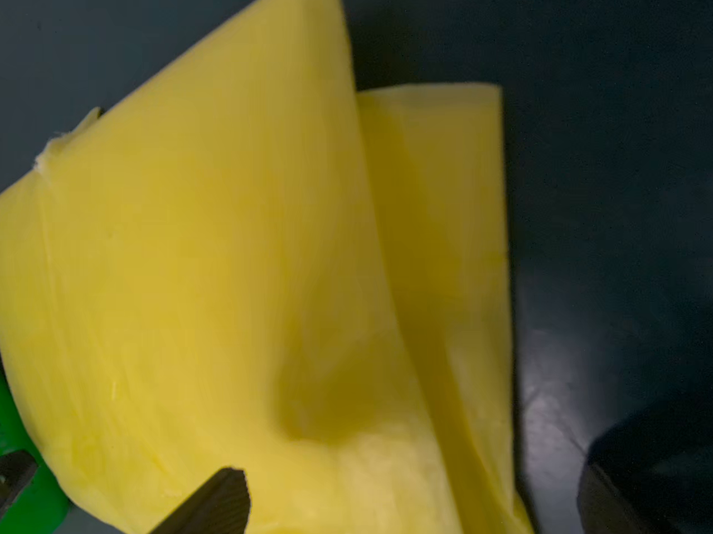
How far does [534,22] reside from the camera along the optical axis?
0.08 meters

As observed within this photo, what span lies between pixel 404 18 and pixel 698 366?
102 millimetres

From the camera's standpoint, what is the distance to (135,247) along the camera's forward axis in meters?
0.14

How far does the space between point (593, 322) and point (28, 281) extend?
0.839ft

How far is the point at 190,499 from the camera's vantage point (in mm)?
80

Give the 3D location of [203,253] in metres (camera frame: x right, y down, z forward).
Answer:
(-0.047, -0.004, 0.124)

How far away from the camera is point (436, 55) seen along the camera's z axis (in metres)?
0.09

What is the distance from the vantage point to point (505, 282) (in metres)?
0.09

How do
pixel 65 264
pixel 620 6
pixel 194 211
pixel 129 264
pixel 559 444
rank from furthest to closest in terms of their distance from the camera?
pixel 65 264 → pixel 129 264 → pixel 194 211 → pixel 559 444 → pixel 620 6

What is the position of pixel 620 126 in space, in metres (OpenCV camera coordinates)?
(0.056, -0.028, 0.075)

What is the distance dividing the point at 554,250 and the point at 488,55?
4.5cm

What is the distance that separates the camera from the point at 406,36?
0.10m

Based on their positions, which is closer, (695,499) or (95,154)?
(695,499)

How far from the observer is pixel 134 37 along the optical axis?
0.474 ft

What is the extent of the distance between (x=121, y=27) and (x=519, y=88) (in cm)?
14.3

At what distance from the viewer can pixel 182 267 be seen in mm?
131

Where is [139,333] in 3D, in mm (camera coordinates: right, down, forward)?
(-84, 25, 156)

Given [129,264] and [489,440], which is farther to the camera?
[129,264]

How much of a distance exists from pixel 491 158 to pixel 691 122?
39mm

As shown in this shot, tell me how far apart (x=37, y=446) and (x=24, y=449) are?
0.03 metres

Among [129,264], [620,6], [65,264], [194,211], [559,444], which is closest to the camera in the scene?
[620,6]

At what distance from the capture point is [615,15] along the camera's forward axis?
7.2cm
